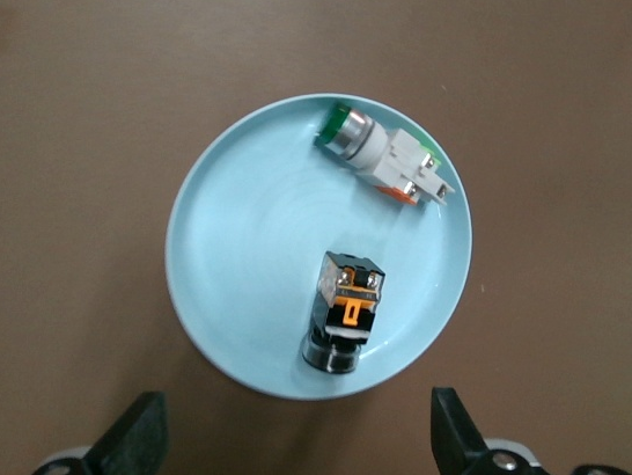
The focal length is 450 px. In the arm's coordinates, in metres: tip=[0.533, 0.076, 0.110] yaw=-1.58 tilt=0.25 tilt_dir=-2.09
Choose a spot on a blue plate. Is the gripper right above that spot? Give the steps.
Blue plate: pixel (245, 248)
Where the gripper would land: (271, 293)
Error right in the image ≈ -0.014 m
Error up in the image ≈ 0.029 m
Image right, in the arm's axes = (cos(yaw), sin(yaw)) = (cos(-1.58), sin(-1.58)) = (-0.009, -1.000)
Image up, in the arm's axes = (-sin(yaw), cos(yaw)) = (1.000, -0.009)
Move = error right · image right + error up · image up = -0.014 · (-0.009, -1.000) + 0.029 · (1.000, -0.009) = (0.029, 0.014) m
Target = tip + move = (0.533, 0.076) + (0.029, 0.014) = (0.562, 0.090) m
Distance to move = √(0.029² + 0.014²) = 0.032 m
Lined up (within 0.02 m)? 0.032 ≥ 0.02, so no
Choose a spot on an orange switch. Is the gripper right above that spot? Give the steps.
Orange switch: pixel (347, 312)
Where the gripper would land: (271, 293)
Error right in the image ≈ 0.039 m
Error up in the image ≈ -0.004 m
Image right, in the arm's axes = (cos(yaw), sin(yaw)) = (cos(-1.58), sin(-1.58)) = (-0.009, -1.000)
Image up, in the arm's axes = (-sin(yaw), cos(yaw)) = (1.000, -0.009)
Move = error right · image right + error up · image up = 0.039 · (-0.009, -1.000) + (-0.004) · (1.000, -0.009) = (-0.004, -0.039) m
Target = tip + move = (0.533, 0.076) + (-0.004, -0.039) = (0.529, 0.037) m
Distance to move = √((-0.004)² + (-0.039)²) = 0.039 m
Lined up (within 0.02 m)? 0.039 ≥ 0.02, so no
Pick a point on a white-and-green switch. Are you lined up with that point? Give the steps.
White-and-green switch: pixel (382, 155)
Where the gripper would land: (271, 293)
Error right in the image ≈ 0.061 m
Error up in the image ≈ 0.083 m
Image right, in the arm's axes = (cos(yaw), sin(yaw)) = (cos(-1.58), sin(-1.58)) = (-0.009, -1.000)
Image up, in the arm's axes = (-sin(yaw), cos(yaw)) = (1.000, -0.009)
Move = error right · image right + error up · image up = 0.061 · (-0.009, -1.000) + 0.083 · (1.000, -0.009) = (0.082, -0.062) m
Target = tip + move = (0.533, 0.076) + (0.082, -0.062) = (0.615, 0.014) m
Distance to move = √(0.082² + (-0.062)²) = 0.103 m
Lined up (within 0.02 m)? 0.103 ≥ 0.02, so no
